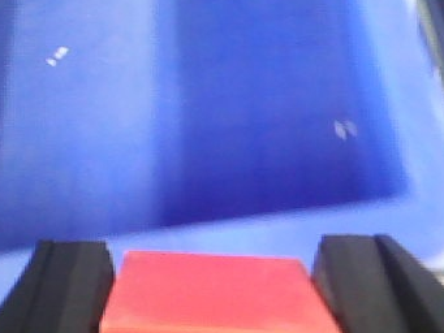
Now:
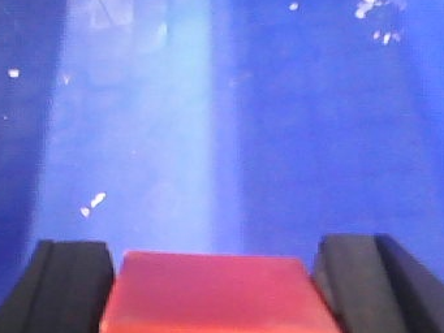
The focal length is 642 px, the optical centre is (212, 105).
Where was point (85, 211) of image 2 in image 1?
[53, 63]
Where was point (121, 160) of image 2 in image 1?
[81, 24]
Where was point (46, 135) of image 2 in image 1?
[17, 10]
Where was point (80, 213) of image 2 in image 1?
[49, 65]
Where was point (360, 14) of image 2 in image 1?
out of view
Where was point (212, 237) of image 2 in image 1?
[156, 73]
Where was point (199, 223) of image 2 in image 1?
[146, 63]
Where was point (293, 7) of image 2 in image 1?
out of view
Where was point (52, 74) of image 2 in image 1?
out of view
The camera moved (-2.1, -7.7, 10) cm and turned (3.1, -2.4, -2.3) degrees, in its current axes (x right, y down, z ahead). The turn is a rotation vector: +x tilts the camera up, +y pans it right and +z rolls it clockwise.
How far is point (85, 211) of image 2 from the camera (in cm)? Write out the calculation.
In image 1: (53, 63)
Lens distortion: small
Corrected for the turn = (53, 63) rotated by (-3.1, 2.4, 2.3) degrees = (83, 92)
Parallax in y = 92 - 211 = -119 px
Pixels from centre = 92 - 105 = -13 px
Depth = (focal length * move down - pixels from centre * move ahead) / parallax = (642 * (-7.7) - (-13) * 10) / (-119) = (-4943.4 - (-130)) / (-119) = -4813.4 / (-119) = 40.4 cm
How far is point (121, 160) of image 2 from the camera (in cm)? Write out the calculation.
In image 1: (81, 24)
Lens distortion: small
Corrected for the turn = (81, 24) rotated by (-3.1, 2.4, 2.3) degrees = (112, 55)
Parallax in y = 55 - 160 = -105 px
Pixels from centre = 55 - 105 = -50 px
Depth = (focal length * move down - pixels from centre * move ahead) / parallax = (642 * (-7.7) - (-50) * 10) / (-105) = (-4943.4 - (-500)) / (-105) = -4443.4 / (-105) = 42.3 cm
